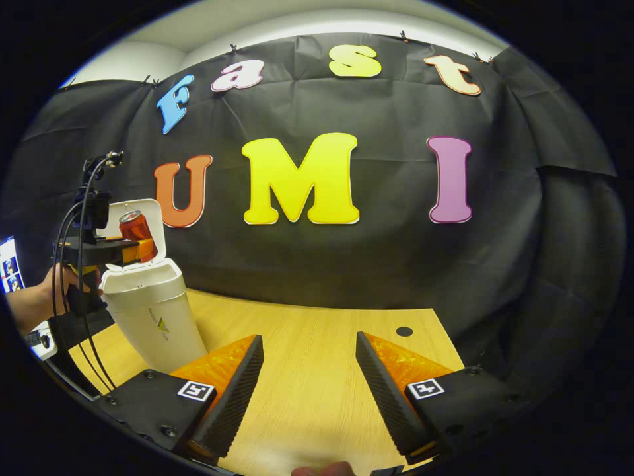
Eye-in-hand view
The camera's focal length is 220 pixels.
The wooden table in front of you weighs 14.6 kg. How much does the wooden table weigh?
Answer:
14.6 kg
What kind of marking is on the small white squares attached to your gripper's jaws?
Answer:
Black-and-white square fiducial-style patterns
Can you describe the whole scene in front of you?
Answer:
You are facing a light wooden table with a black cloth backdrop hung with colourful letters spelling "fast UMI". On the left, a hand-held device holds a red can by an open white bin. Your own two orange and black gripper jaws reach in from the bottom of the view.
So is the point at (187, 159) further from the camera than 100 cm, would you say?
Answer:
No.
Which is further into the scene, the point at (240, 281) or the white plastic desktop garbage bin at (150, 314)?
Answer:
point at (240, 281)
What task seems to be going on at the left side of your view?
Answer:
Putting a drink can into a bin
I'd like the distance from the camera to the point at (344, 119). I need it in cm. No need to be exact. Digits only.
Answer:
55
